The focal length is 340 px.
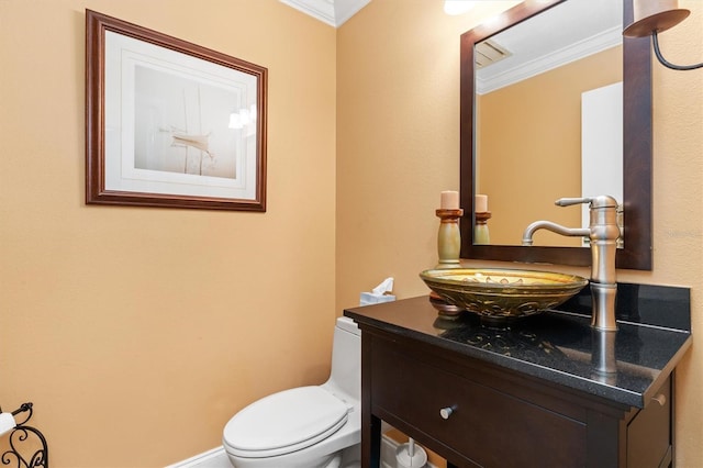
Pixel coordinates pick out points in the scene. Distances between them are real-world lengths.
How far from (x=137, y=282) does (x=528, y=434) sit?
1496 millimetres

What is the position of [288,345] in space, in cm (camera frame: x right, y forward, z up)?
(-35, 190, -62)

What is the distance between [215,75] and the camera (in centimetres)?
164

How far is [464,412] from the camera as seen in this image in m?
0.76

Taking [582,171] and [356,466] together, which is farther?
[356,466]

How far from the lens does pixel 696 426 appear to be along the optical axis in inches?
33.3

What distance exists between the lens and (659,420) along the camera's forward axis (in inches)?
30.5

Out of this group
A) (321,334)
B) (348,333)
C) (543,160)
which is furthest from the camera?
(321,334)

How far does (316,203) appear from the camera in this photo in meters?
2.01

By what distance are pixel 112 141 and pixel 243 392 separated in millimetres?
1299

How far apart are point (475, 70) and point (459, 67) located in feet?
0.26

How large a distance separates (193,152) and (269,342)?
40.5 inches

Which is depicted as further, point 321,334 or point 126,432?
point 321,334

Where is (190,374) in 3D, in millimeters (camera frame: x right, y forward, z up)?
(-745, 1589, -648)

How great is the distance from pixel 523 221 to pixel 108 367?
1.70 metres

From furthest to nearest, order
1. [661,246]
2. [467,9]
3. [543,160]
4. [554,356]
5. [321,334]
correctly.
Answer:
[321,334] → [467,9] → [543,160] → [661,246] → [554,356]

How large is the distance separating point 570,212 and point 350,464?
1382 millimetres

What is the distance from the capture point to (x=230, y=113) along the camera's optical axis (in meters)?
1.69

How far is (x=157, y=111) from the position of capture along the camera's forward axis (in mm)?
1493

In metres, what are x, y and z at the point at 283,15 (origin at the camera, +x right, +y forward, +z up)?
(-0.37, 1.86, 1.18)

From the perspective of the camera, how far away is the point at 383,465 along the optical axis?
157 cm

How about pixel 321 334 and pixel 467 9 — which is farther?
pixel 321 334

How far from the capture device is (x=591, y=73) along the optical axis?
1019mm
